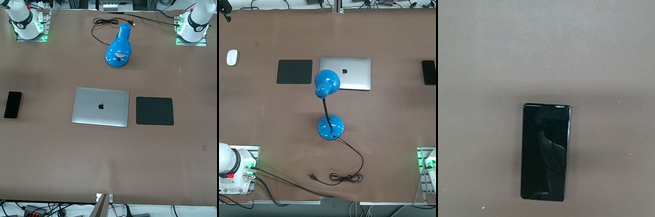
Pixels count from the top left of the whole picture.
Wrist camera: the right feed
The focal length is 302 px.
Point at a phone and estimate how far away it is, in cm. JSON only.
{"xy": [546, 152], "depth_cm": 46.7}
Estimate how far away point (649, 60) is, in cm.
44.5
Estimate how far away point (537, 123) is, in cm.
45.6
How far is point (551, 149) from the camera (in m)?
0.466
